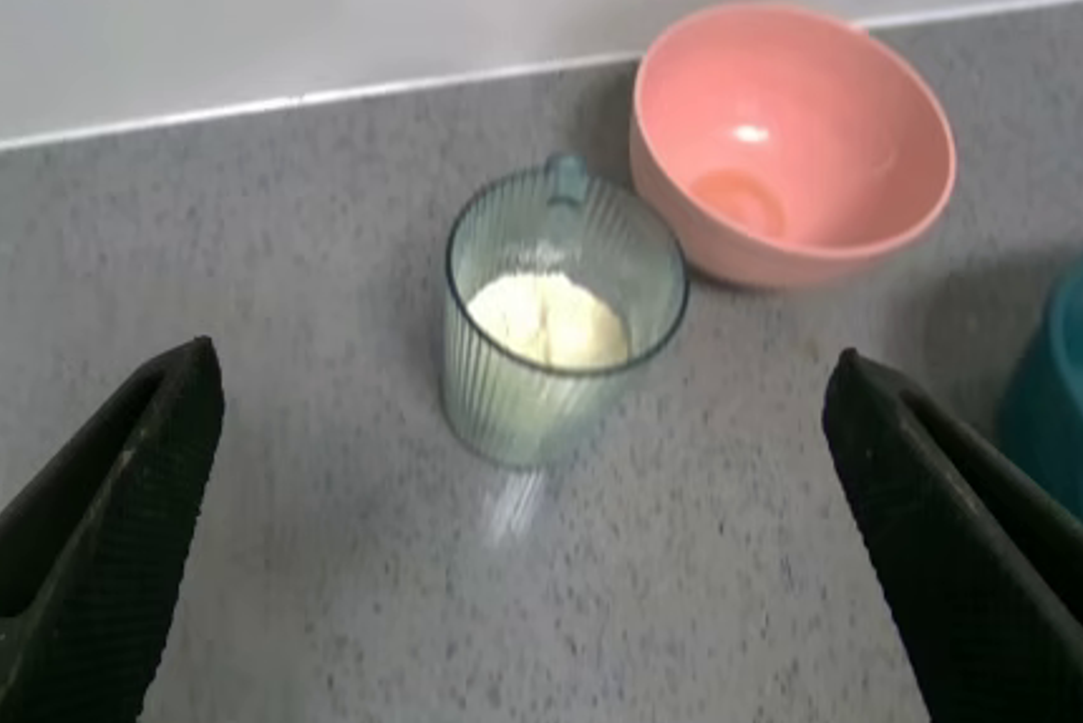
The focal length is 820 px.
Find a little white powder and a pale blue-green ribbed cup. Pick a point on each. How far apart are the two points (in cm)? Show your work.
Little white powder: at (542, 316), depth ≈ 32.0 cm
Pale blue-green ribbed cup: at (552, 220), depth ≈ 30.2 cm
Difference in the image plane ≈ 3.4 cm
Depth difference = 32.0 - 30.2 = 1.8 cm
Total distance = √(difference in the image plane² + depth difference²) = √(3.4² + 1.8²) = 3.8 cm
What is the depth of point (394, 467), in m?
0.354
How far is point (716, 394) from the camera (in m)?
0.381
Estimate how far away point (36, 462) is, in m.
0.343
